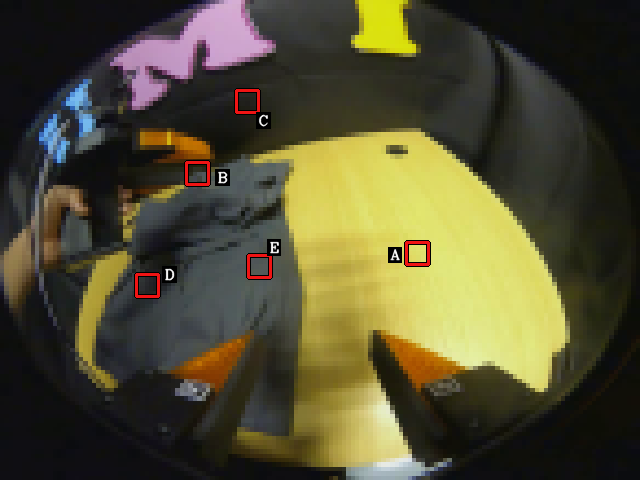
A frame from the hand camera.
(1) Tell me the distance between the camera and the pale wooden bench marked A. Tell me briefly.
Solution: Roughly 25.4 cm.
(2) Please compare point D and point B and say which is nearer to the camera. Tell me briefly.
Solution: Point D.
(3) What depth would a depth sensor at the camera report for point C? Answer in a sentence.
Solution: The camera is 37.3 cm from point C.
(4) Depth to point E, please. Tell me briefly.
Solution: Estimated at 28.5 cm.
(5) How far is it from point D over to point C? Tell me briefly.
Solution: About 50.2 cm apart.
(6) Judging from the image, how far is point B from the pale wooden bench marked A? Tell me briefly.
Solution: ~61.4 cm
